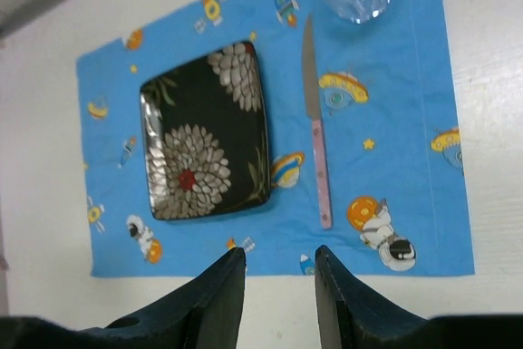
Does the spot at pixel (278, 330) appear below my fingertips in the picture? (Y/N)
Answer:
Y.
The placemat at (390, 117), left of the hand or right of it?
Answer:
Hmm, right.
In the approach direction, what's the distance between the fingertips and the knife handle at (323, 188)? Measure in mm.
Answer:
177mm.
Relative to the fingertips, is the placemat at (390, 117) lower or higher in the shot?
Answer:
The placemat at (390, 117) is higher in the shot.
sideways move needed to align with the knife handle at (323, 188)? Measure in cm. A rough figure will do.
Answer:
Estimate: 4cm to the right.
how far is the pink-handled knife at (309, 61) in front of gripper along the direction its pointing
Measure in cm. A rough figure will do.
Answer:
About 29cm along the axis.
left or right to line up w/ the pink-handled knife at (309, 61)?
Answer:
It's right for the pink-handled knife at (309, 61).
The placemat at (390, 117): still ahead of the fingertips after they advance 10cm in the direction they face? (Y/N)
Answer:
Y.
